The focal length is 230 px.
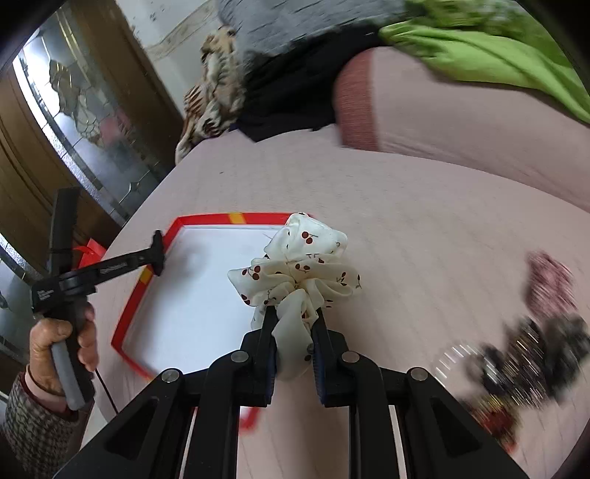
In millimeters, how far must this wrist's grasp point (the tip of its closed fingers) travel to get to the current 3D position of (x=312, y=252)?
44

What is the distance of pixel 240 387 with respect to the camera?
65mm

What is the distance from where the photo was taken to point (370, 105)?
13.96 inches

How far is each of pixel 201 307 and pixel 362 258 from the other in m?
0.21

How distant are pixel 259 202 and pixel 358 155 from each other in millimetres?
215

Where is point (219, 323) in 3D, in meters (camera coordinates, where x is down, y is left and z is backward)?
(0.081, 0.084, -0.251)

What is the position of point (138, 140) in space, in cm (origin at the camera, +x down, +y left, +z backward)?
(-52.4, 69.7, -76.0)

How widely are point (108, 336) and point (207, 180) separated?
41.8cm

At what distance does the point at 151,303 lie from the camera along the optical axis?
0.999ft

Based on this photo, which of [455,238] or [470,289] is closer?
[470,289]

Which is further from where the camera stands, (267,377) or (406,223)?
(406,223)

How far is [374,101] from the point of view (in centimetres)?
34.4

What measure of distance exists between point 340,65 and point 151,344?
0.63 metres

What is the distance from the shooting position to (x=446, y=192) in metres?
0.28

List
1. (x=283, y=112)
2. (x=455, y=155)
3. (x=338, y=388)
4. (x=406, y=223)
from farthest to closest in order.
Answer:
1. (x=283, y=112)
2. (x=455, y=155)
3. (x=406, y=223)
4. (x=338, y=388)

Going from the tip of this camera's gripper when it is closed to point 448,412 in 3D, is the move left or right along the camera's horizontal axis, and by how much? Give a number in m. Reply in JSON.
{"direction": "right", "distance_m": 0.047}

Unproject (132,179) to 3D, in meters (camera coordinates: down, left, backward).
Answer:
(-0.345, 0.718, -0.805)

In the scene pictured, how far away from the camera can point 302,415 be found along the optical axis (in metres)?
0.17

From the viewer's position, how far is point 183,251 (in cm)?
35.7

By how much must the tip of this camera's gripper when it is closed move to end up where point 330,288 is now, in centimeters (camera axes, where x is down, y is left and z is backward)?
(-1.6, -2.3, -0.8)

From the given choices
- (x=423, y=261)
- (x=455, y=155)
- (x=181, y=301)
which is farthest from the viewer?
(x=455, y=155)

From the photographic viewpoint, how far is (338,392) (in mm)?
64

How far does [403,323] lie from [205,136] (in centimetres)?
79.5

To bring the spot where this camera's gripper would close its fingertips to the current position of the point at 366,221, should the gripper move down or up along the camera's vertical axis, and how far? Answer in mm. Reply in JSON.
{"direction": "up", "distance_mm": 82}

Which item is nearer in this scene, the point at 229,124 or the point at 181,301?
the point at 181,301

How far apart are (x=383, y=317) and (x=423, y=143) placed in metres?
0.35

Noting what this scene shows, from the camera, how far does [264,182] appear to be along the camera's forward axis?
0.42 metres
